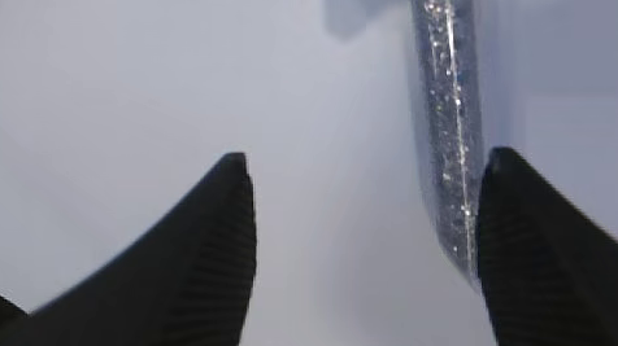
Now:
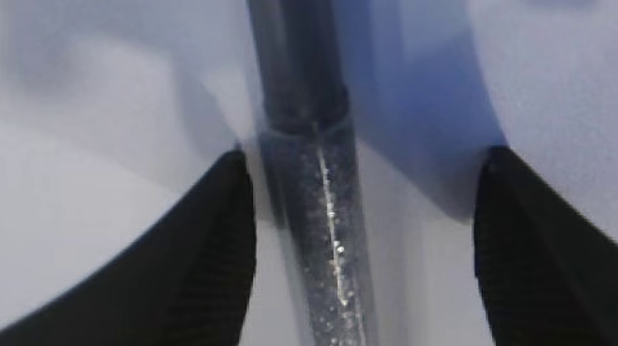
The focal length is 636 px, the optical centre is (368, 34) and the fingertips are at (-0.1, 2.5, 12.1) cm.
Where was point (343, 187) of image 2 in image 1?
[462, 1]
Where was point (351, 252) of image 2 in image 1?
[464, 63]
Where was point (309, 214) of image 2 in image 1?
[433, 21]
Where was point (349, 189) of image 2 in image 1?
[466, 5]
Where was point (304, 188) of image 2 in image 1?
out of view
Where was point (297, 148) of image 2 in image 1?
out of view
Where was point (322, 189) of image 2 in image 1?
[444, 0]
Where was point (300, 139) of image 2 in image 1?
out of view
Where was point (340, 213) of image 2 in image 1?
[458, 24]
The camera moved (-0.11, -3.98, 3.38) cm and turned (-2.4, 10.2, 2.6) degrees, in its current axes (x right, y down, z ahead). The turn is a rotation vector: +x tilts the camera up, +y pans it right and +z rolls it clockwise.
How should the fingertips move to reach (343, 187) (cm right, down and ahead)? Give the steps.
Same point in image 1: (462, 1)
Lens distortion: small
Corrected for the turn = (462, 1) rotated by (2.4, -10.2, -2.6) degrees = (346, -27)
Shift in y = -27 - 187 = -214 px
Pixels from centre = -27 - 34 = -61 px
Depth = (focal length × move down - pixels from centre × move ahead) / shift = (636 × (-3.98) - (-61) × 3.38) / (-214) = (-2531.28 - (-206.18)) / (-214) = -2325.1 / (-214) = 10.9 cm
Right of the camera = (x - centre x) × depth / focal length = (343 - 368) × 10.9 / 636 = -0.4 cm
Down from the camera = (y - centre y) × depth / focal length = (187 - 34) × 10.9 / 636 = 2.6 cm
From the fingertips = (right, down, depth) - fingertips = (-0.4, 2.6, 10.9) - (-0.1, 2.5, 12.1) = (-0.3, 0.1, -1.2) cm
Is that point where the fingertips would close? yes
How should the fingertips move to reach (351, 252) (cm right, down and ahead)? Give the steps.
Same point in image 1: (464, 63)
Lens distortion: small
Corrected for the turn = (464, 63) rotated by (2.4, -10.2, -2.6) degrees = (351, 34)
Shift in y = 34 - 252 = -218 px
Pixels from centre = 34 - 34 = 0 px
Depth = (focal length × move down - pixels from centre × move ahead) / shift = (636 × (-3.98) - 0 × 3.38) / (-218) = (-2531.28 - 0) / (-218) = -2531.28 / (-218) = 11.6 cm
Right of the camera = (x - centre x) × depth / focal length = (351 - 368) × 11.6 / 636 = -0.3 cm
Down from the camera = (y - centre y) × depth / focal length = (252 - 34) × 11.6 / 636 = 4.0 cm
From the fingertips = (right, down, depth) - fingertips = (-0.3, 4.0, 11.6) - (-0.1, 2.5, 12.1) = (-0.2, 1.5, -0.5) cm
Is that point where the fingertips would close? maybe
